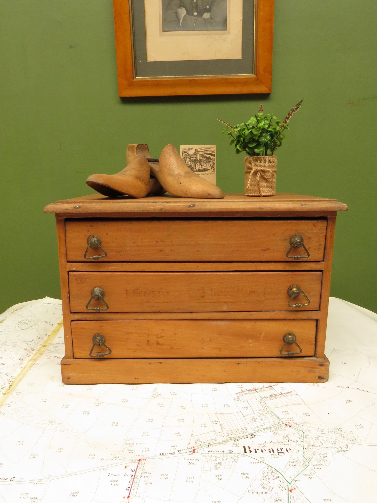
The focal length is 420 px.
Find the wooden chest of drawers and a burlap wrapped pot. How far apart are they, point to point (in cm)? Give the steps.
Wooden chest of drawers: pixel (195, 289), depth ≈ 66.2 cm
Burlap wrapped pot: pixel (260, 175), depth ≈ 72.2 cm
Offset in the image plane ≈ 22.0 cm
Depth offset = 72.2 − 66.2 = 6.0 cm
Distance = √(offset in the image plane² + depth offset²) = √(22.0² + 6.0²) = 22.8 cm
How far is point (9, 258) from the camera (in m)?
0.97
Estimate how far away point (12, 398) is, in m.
0.64
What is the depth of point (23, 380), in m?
0.68
